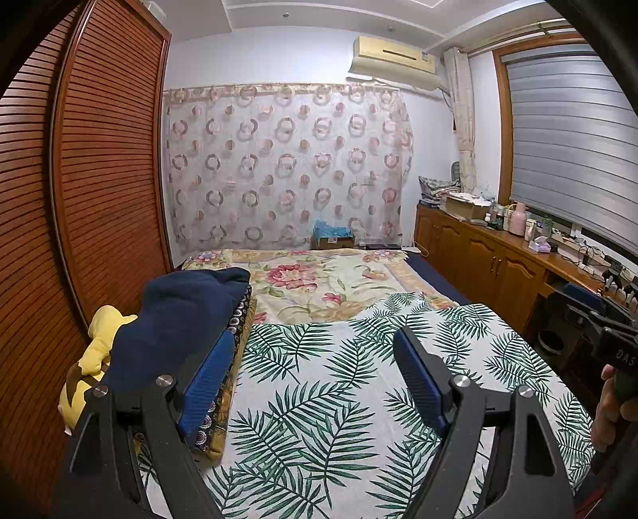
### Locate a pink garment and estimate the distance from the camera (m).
I don't see a pink garment.

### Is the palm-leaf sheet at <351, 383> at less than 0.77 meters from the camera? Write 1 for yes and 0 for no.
1

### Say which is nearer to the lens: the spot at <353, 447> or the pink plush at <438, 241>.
I can't tell, because I don't see any pink plush.

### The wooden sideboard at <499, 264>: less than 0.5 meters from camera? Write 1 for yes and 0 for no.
0

